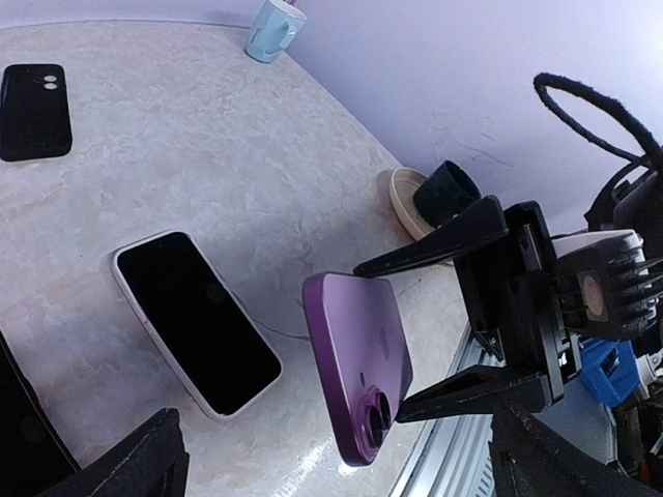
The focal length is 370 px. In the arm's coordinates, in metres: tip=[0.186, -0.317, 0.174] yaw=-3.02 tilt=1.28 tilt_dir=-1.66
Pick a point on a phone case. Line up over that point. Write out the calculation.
Phone case: at (353, 318)
Spot straight below the gripper: (191, 477)
Gap right in the picture ≈ 0.014 m
Gap up in the picture ≈ 0.048 m
Picture right, in the arm's axes = (cos(yaw), sin(yaw)) = (cos(-3.02), sin(-3.02)) = (-0.993, -0.121)
Picture up, in the arm's axes = (-sin(yaw), cos(yaw)) = (0.121, -0.993)
Move = gap right * picture right + gap up * picture up = 0.014 * (-0.993, -0.121) + 0.048 * (0.121, -0.993) = (-0.008, -0.049) m
New position = tip + move = (0.186, -0.317) + (-0.008, -0.049) = (0.178, -0.366) m
Length of the move = sqrt((-0.008)^2 + (-0.049)^2) = 0.050 m
Lined up already (within 0.02 m)? 0.050 >= 0.02, so no
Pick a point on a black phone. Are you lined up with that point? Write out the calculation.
Black phone: at (208, 339)
Spot straight below the gripper: (191, 477)
Gap right in the picture ≈ -0.006 m, ignoring height (the point only appears right of the landing spot because of the viewpoint)
Gap up in the picture ≈ 0.100 m
Picture right, in the arm's axes = (cos(yaw), sin(yaw)) = (cos(-3.02), sin(-3.02)) = (-0.993, -0.121)
Picture up, in the arm's axes = (-sin(yaw), cos(yaw)) = (0.121, -0.993)
Move = gap right * picture right + gap up * picture up = -0.006 * (-0.993, -0.121) + 0.100 * (0.121, -0.993) = (0.018, -0.099) m
New position = tip + move = (0.186, -0.317) + (0.018, -0.099) = (0.204, -0.416) m
Length of the move = sqrt(0.018^2 + (-0.099)^2) = 0.101 m
Lined up (within 0.02 m)? 0.101 >= 0.02, so no
